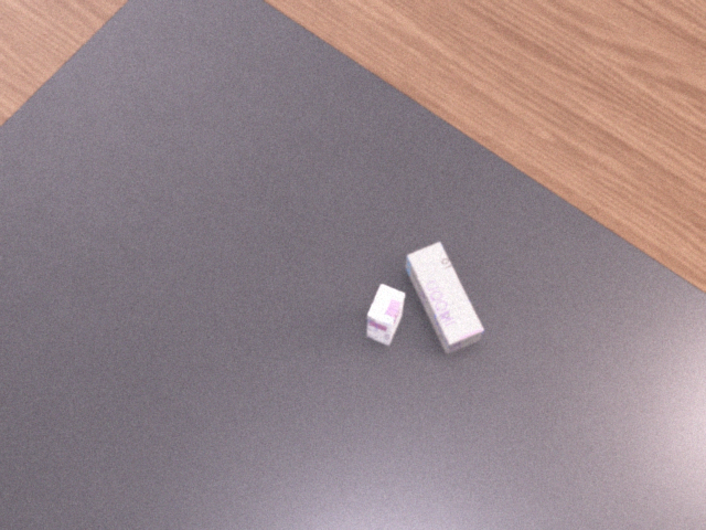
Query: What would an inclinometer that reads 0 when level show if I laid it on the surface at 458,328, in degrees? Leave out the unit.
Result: 0
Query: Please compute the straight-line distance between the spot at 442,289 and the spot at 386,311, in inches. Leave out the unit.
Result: 2.5
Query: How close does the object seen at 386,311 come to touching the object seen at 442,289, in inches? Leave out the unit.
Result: 0.8
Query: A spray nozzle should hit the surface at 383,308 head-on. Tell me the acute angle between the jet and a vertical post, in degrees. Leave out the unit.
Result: 0
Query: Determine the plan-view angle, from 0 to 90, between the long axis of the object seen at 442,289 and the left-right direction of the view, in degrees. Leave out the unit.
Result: 67
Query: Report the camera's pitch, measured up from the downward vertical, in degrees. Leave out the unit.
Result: 21
